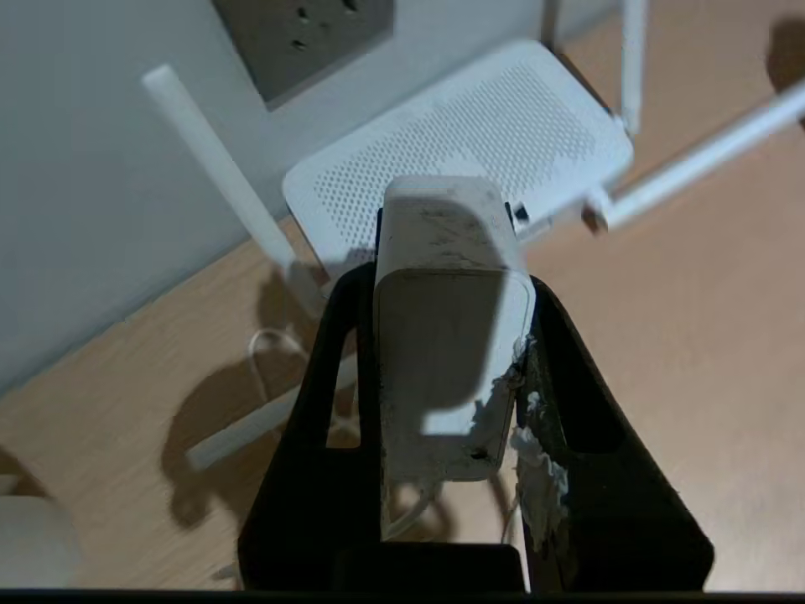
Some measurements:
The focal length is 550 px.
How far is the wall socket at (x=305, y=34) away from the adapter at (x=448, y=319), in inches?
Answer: 8.6 inches
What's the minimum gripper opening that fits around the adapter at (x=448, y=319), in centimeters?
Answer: 2.9 centimeters
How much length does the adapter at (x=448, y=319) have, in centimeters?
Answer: 7.0 centimeters
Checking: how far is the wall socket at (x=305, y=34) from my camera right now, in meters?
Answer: 0.264 meters
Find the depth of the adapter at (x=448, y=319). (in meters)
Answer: 0.101 meters
